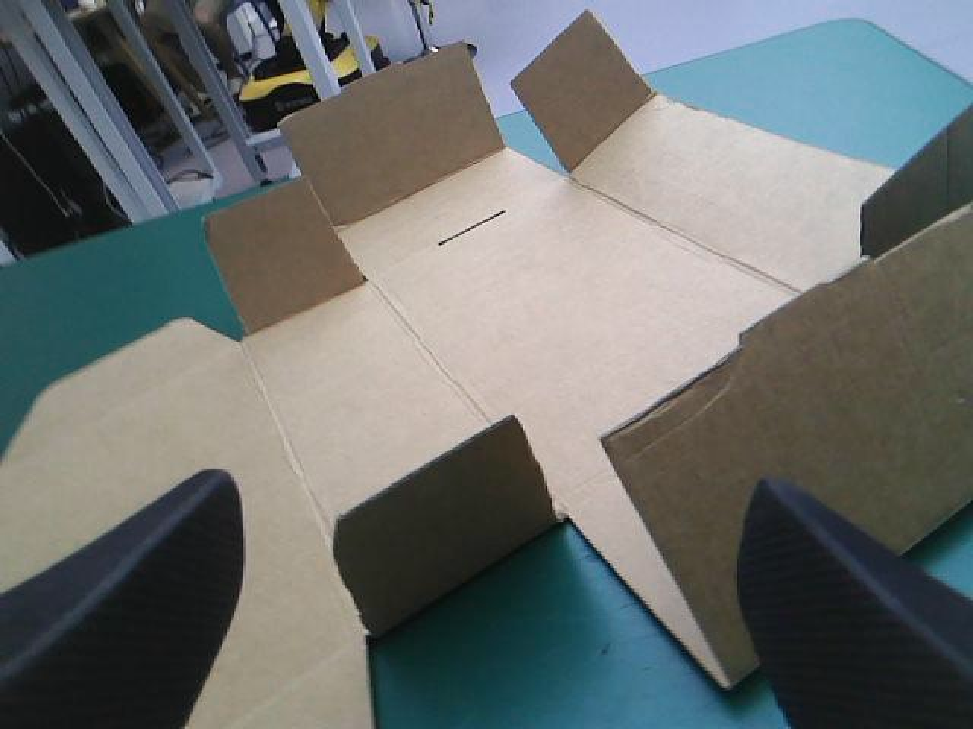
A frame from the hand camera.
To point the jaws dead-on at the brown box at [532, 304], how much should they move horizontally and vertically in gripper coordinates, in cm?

right by 2.8; down by 7.8

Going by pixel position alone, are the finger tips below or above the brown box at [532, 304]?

below

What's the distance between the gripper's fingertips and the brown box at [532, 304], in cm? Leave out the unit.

35.2

